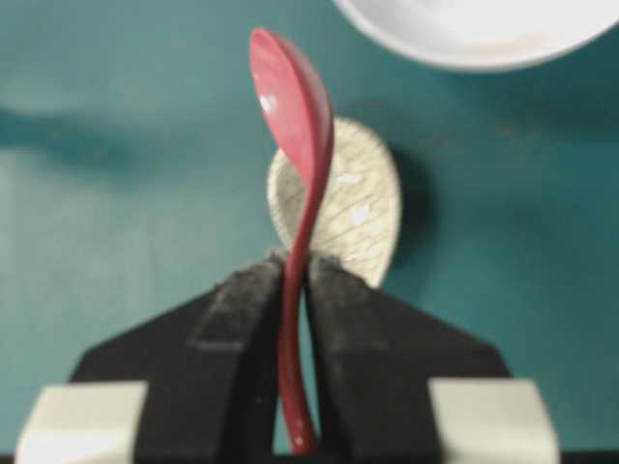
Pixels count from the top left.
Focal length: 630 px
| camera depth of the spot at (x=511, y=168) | 28.9 cm |
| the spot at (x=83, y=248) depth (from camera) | 34.5 cm |
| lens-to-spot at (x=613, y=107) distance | 28.2 cm |
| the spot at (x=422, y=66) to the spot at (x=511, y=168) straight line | 6.8 cm |
